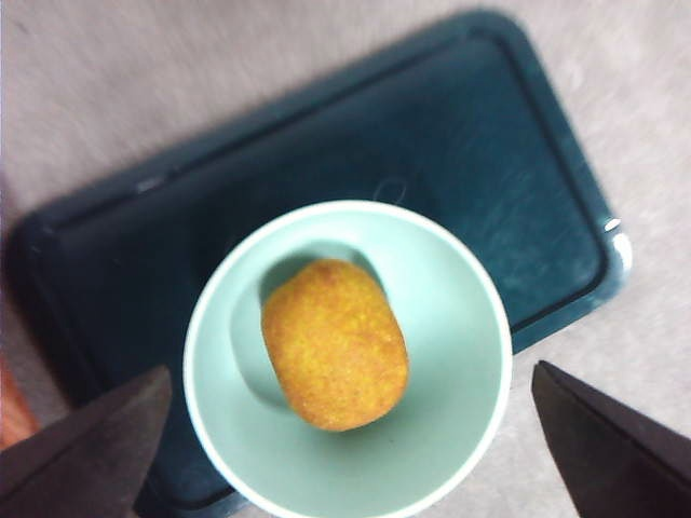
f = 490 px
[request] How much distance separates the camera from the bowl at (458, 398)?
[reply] 20.9 cm
